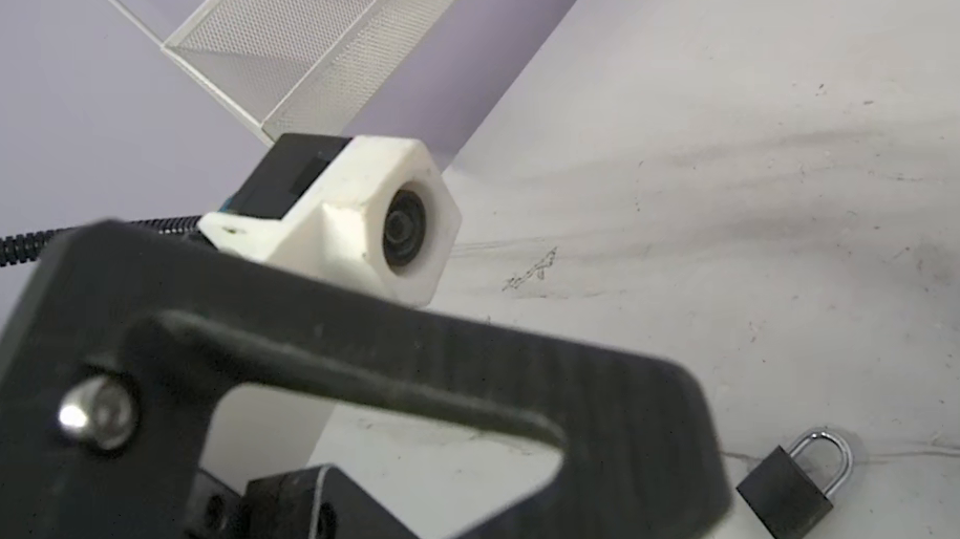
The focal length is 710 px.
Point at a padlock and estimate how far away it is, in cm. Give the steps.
Pixel: (779, 489)
Edge pixels: (761, 521), (844, 438)
Apparent size = sqrt((844 - 761)**2 + (521 - 438)**2) = 117 px
Real size ~ 5.2 cm
Distance = focal length * real size / apparent size = 710 * 5.2 / 117 = 31.6 cm
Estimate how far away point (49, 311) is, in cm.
7.4
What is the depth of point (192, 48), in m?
0.522
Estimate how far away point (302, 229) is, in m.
0.157
